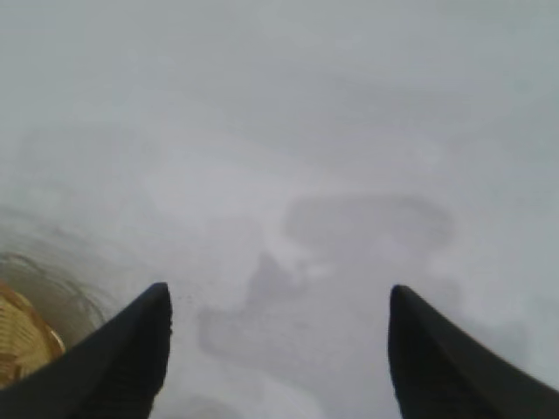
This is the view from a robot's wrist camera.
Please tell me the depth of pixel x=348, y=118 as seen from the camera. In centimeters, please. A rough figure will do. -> 25 centimeters
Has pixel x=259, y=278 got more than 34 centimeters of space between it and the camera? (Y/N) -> N
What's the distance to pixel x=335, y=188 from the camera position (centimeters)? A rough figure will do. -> 24 centimeters
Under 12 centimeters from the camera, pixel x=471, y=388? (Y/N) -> Y
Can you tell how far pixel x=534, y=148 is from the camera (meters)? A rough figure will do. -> 0.23 meters
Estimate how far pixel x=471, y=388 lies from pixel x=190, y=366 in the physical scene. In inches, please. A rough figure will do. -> 8 inches
